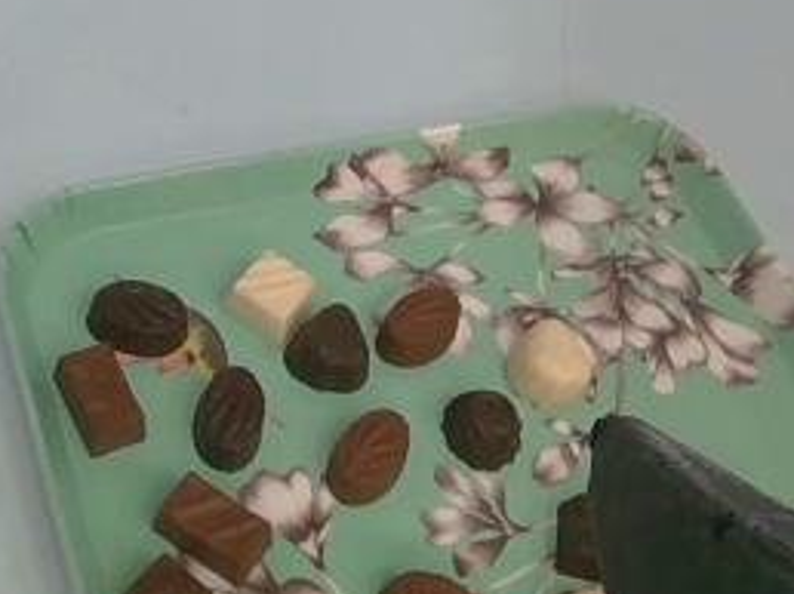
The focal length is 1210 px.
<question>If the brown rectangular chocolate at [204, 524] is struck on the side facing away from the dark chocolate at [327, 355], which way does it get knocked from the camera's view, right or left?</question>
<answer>right</answer>
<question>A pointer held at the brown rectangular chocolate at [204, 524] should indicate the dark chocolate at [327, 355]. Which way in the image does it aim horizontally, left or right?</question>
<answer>right</answer>
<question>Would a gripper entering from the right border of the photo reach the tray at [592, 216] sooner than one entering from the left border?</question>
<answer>yes</answer>
